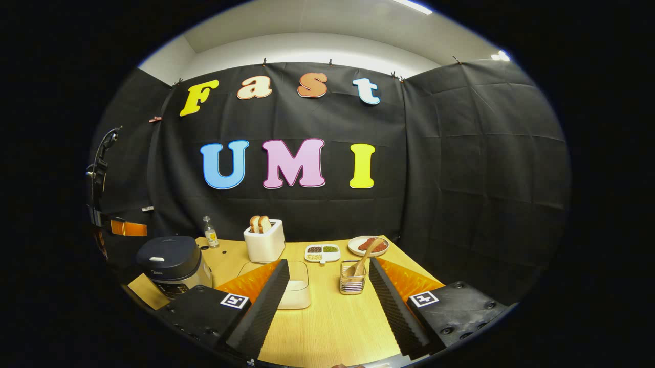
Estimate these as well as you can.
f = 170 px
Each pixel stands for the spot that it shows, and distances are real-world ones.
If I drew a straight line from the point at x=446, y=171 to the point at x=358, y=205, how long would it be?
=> 66.0 centimetres
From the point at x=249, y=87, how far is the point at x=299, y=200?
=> 93.7 centimetres
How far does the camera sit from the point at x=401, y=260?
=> 58.4 centimetres
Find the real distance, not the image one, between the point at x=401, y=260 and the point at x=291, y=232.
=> 63.3 centimetres
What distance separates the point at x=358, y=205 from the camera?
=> 103.2 centimetres
